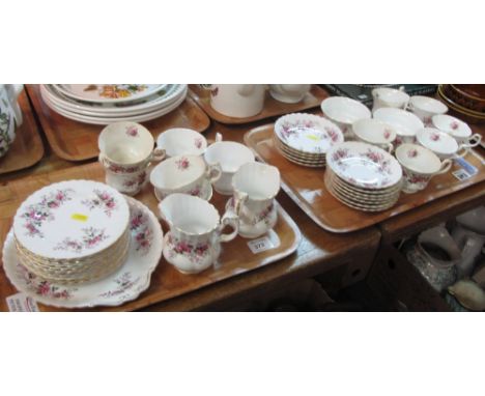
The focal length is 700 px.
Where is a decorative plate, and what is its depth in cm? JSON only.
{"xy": [72, 220], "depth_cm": 106.9}
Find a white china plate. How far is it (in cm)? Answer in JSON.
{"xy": [116, 108], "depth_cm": 130.3}
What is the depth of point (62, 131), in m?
1.307
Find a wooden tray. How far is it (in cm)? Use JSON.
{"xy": [87, 135], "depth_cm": 130.9}
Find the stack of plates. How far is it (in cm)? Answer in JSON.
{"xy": [113, 101], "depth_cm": 130.9}
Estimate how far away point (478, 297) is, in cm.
144.8
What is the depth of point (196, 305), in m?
1.062
